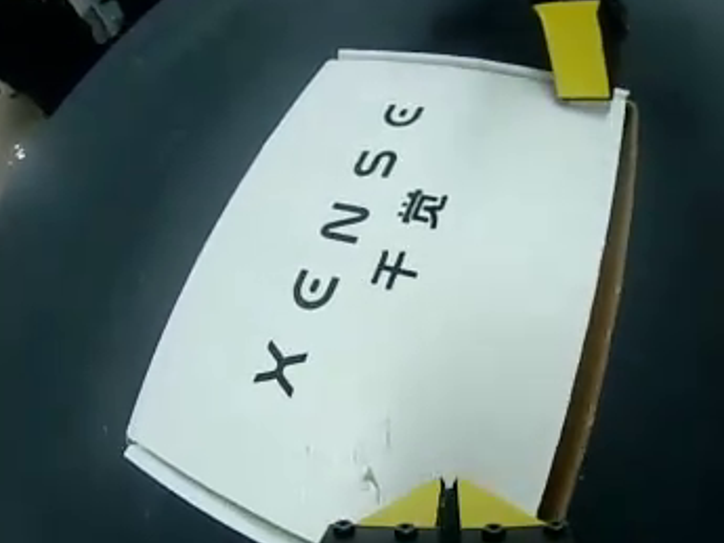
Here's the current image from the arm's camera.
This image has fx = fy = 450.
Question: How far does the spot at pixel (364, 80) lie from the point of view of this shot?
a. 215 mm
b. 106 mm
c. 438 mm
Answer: a

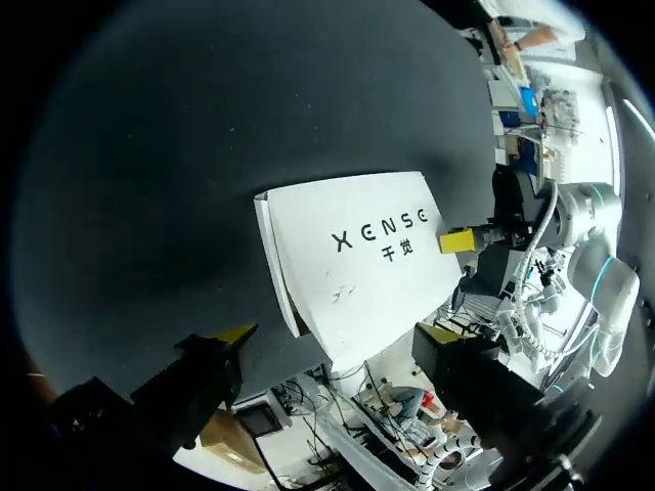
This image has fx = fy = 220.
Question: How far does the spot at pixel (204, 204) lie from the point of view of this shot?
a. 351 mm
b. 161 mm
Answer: b

